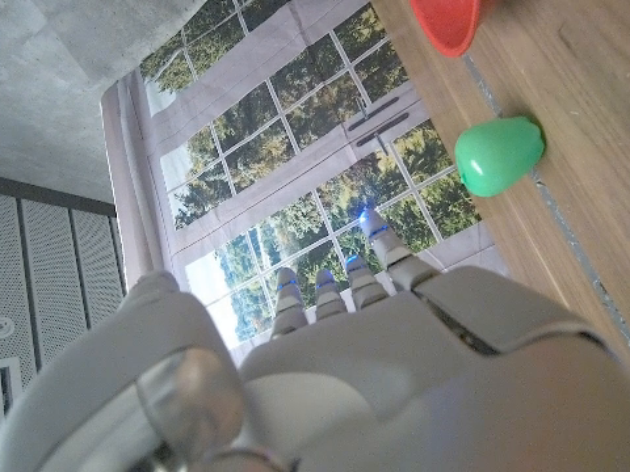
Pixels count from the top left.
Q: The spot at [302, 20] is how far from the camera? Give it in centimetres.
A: The camera is 79 cm from the spot at [302, 20].
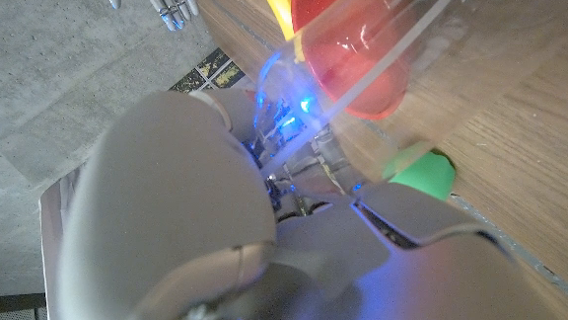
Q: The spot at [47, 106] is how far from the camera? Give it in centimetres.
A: The camera is 74 cm from the spot at [47, 106].
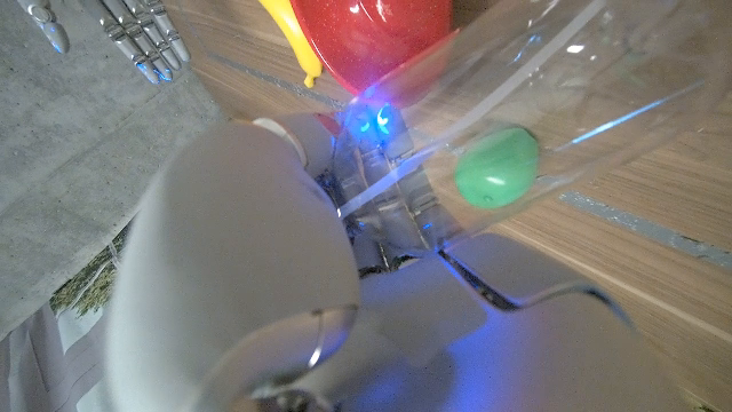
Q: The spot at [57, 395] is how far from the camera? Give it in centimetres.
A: The camera is 56 cm from the spot at [57, 395].
